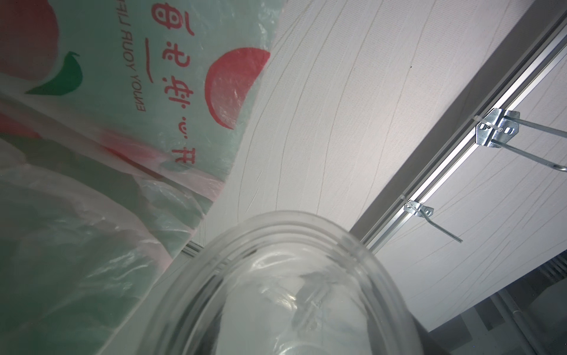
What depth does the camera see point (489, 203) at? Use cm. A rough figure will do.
43 cm, roughly.
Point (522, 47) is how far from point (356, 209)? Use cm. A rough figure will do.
They're about 39 cm apart.
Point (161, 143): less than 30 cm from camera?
Yes
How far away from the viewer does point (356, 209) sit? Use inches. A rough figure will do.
About 19 in from the camera.
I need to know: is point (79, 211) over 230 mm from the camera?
No
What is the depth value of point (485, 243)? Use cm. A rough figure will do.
47 cm.
